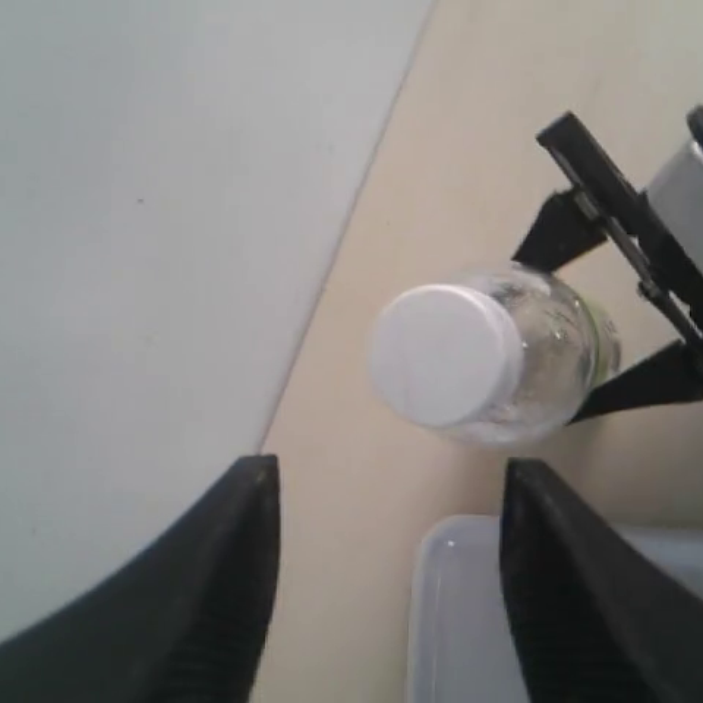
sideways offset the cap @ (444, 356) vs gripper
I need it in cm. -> Probably 1.3cm to the right.
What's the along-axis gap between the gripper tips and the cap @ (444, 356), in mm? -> Approx. 71mm.
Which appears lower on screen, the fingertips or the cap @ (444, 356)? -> The fingertips are lower in the photo.
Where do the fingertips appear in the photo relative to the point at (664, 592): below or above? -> The fingertips appear above the point at (664, 592) in the photo.
